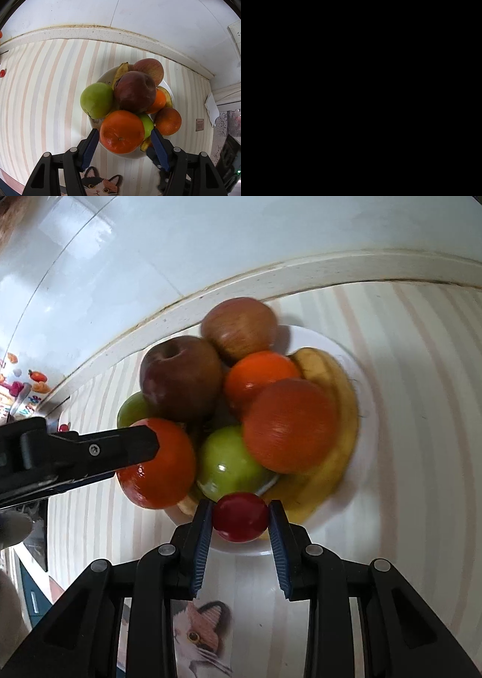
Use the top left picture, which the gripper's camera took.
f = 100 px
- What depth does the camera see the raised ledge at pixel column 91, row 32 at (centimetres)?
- The camera is 21.7 centimetres from the raised ledge at pixel column 91, row 32.
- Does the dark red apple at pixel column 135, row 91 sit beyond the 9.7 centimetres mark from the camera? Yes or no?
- yes
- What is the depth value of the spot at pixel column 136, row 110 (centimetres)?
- Roughly 14.1 centimetres.
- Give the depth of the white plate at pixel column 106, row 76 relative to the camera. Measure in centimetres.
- 20.1 centimetres.
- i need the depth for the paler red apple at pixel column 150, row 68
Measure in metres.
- Roughly 0.167 metres.
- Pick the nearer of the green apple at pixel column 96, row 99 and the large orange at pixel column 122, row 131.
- I'd say the large orange.
